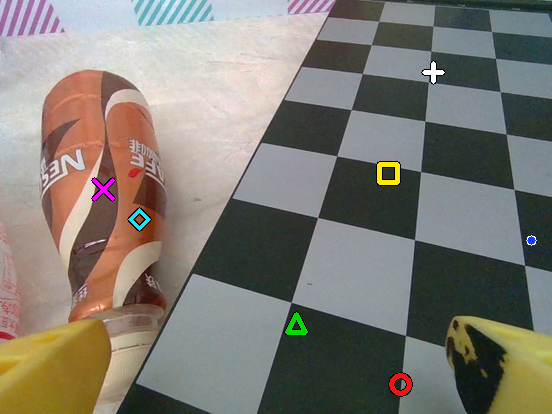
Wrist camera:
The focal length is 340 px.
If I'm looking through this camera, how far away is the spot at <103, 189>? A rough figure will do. about 15 cm
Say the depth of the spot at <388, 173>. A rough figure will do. about 16 cm
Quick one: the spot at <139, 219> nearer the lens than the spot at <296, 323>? no
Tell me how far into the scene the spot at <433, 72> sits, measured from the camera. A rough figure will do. about 21 cm
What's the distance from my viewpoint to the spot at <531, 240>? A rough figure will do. about 13 cm
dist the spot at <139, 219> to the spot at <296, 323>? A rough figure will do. about 8 cm
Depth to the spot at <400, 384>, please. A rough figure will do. about 10 cm
